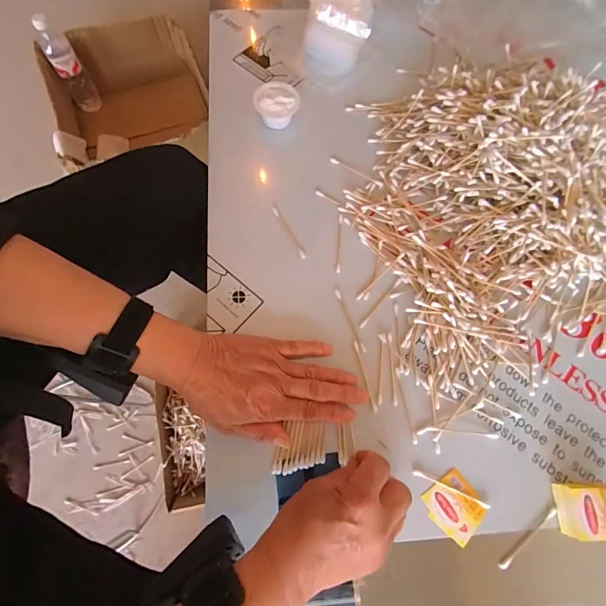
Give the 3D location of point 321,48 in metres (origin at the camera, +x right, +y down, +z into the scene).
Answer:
(0.025, -0.331, 0.476)

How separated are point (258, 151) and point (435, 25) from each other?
305mm

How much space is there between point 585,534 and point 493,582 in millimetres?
86

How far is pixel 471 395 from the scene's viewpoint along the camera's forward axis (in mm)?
359

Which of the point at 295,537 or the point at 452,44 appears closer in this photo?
the point at 295,537

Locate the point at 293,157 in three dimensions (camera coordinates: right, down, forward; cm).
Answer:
(-1.2, -17.8, 44.5)

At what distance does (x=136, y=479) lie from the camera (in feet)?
2.387

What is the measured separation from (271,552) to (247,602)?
0.031m

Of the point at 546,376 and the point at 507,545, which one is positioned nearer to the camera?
the point at 507,545

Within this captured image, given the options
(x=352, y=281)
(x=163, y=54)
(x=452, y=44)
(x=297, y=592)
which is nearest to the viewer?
(x=297, y=592)

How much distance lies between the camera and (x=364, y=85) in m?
0.474

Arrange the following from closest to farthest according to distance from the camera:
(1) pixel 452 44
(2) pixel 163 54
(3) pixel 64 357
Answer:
(3) pixel 64 357 → (1) pixel 452 44 → (2) pixel 163 54

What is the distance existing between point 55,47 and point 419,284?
40.82 inches

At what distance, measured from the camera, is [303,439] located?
0.347 m

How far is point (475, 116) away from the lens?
37.5cm

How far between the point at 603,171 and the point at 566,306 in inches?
6.41

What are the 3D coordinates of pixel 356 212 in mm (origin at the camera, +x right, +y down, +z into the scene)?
(61, -103, 414)

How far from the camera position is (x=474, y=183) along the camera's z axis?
0.402 m

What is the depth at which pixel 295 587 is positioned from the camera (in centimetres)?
24.9

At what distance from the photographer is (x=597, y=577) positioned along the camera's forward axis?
0.320 metres

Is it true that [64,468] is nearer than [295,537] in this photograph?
No

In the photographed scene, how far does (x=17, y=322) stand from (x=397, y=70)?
518 mm

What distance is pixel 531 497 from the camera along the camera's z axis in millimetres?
335
